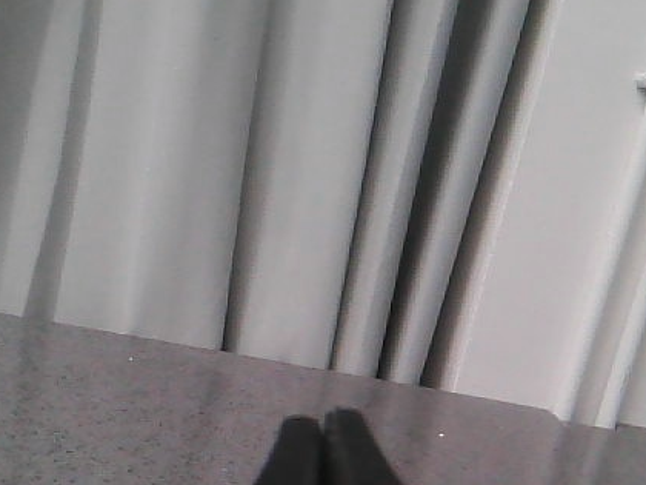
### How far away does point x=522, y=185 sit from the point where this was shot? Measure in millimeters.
752

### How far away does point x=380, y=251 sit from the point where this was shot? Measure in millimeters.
743

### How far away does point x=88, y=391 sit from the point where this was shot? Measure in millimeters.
578

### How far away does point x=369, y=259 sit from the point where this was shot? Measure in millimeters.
745

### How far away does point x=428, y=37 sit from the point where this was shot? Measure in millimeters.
708

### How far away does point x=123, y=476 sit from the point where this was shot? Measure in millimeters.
465

